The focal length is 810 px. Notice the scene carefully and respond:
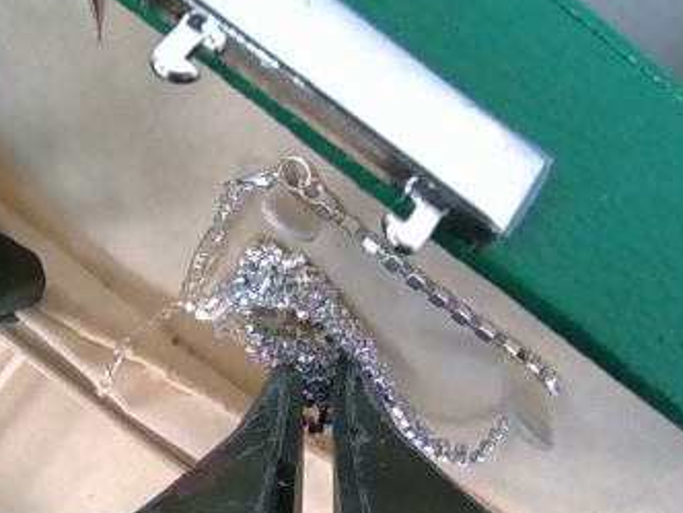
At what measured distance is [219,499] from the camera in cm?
8.4

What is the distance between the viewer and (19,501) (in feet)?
0.85

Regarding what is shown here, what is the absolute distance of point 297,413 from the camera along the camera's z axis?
0.385 feet

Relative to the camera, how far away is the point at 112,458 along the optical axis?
262 millimetres

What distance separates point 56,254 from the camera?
19.6 cm

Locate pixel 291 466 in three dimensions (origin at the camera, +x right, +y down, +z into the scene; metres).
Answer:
(-0.006, 0.025, 0.094)

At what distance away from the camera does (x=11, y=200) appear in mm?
191

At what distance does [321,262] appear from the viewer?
0.14 meters

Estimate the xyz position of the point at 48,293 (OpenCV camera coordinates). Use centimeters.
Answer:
(-7.2, 0.9, 19.8)

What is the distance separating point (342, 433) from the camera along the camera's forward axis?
107 millimetres

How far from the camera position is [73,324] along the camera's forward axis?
0.20m
